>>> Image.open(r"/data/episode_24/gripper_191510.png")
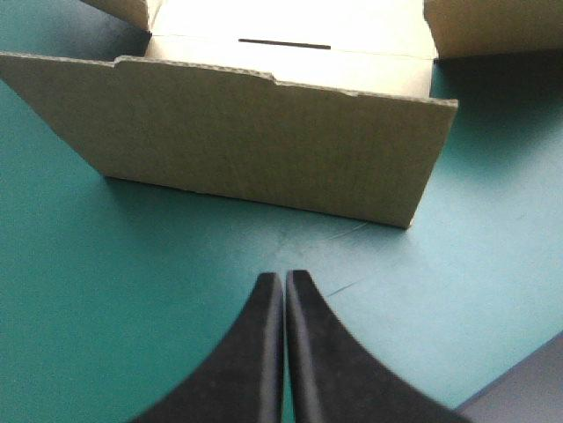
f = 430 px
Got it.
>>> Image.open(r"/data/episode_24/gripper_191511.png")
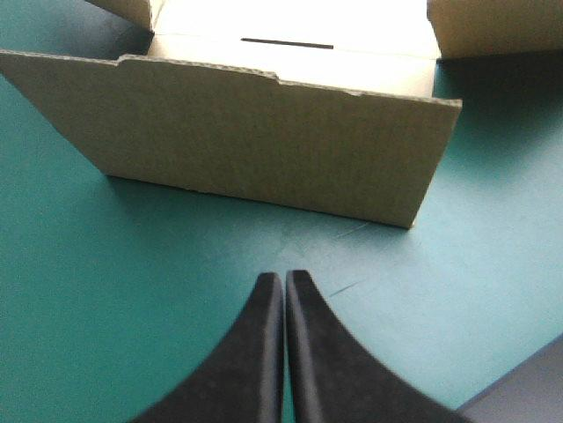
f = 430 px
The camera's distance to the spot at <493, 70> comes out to 9.7 in.
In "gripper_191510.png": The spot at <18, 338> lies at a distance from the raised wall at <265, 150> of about 6.5 in.
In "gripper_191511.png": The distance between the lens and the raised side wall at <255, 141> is 7.2 in.
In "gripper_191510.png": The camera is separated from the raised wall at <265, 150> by 7.3 in.
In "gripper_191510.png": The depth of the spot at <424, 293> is 8.2 in.
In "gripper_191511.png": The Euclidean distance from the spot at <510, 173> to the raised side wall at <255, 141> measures 5.3 in.
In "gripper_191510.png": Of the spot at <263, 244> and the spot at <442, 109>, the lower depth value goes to the spot at <442, 109>.
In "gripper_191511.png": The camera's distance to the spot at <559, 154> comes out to 8.8 in.
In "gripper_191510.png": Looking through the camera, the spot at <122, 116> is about 7.4 in away.
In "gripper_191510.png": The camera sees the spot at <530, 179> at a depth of 8.7 in.
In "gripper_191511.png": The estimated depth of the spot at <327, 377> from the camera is 2.7 in.
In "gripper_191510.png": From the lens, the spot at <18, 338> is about 8.9 in away.
